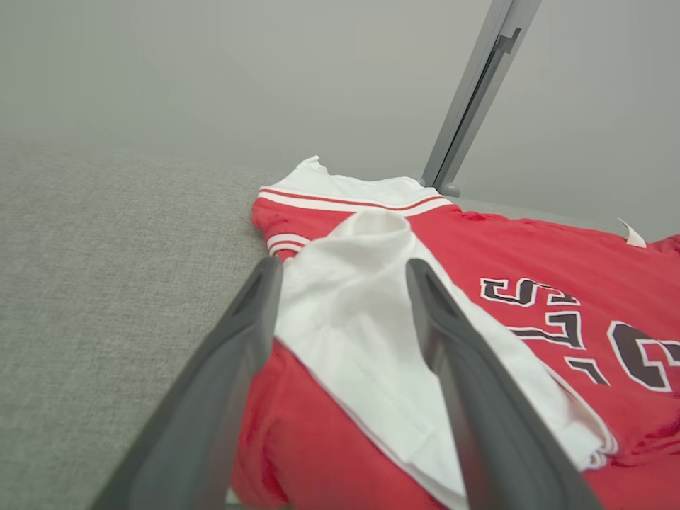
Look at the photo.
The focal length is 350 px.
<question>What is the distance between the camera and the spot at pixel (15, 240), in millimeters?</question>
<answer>191</answer>
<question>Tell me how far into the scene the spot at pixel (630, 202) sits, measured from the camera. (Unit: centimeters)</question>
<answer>70.5</answer>
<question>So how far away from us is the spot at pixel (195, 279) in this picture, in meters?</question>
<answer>0.191</answer>
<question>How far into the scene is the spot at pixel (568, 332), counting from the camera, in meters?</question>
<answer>0.204</answer>
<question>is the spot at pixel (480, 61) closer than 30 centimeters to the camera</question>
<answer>No.</answer>
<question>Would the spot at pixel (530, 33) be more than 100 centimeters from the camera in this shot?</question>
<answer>No.</answer>
